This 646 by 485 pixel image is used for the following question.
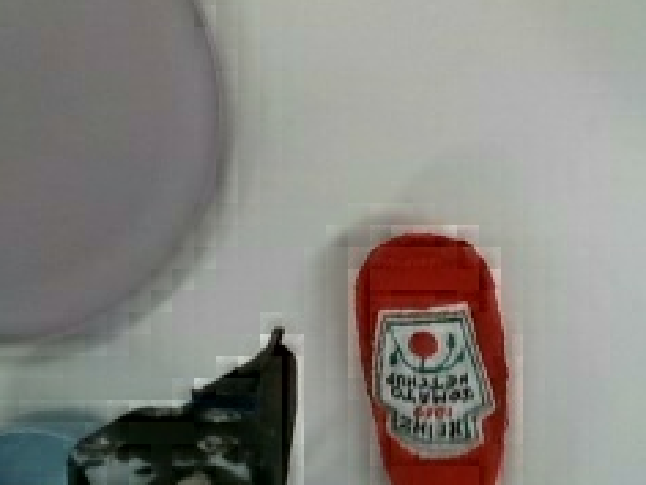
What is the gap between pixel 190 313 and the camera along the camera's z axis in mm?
428

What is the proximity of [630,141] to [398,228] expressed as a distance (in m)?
0.126

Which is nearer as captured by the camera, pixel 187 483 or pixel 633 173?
pixel 187 483

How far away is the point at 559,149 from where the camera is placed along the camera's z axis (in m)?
0.422

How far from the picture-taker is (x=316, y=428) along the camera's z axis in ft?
1.410

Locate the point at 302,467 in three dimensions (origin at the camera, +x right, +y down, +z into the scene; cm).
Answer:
(-1.0, 11.3, 42.9)

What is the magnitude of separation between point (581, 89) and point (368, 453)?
0.212m

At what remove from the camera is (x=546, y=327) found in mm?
427

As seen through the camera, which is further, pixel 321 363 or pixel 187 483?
pixel 321 363

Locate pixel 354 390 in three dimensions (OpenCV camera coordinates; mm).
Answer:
(16, 75, 431)

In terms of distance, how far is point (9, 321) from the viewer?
1.376ft

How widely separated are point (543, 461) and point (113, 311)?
23.0 cm

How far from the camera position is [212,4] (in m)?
0.404

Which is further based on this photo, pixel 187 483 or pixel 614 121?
pixel 614 121

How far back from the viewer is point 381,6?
409mm

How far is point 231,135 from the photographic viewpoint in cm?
41.3

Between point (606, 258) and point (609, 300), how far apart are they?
2.1 cm

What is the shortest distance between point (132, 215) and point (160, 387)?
8.8 centimetres

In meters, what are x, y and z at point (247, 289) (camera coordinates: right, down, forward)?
(-0.038, 0.023, 0.427)

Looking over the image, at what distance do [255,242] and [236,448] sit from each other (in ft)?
1.027

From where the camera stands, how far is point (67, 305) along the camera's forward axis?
423 millimetres
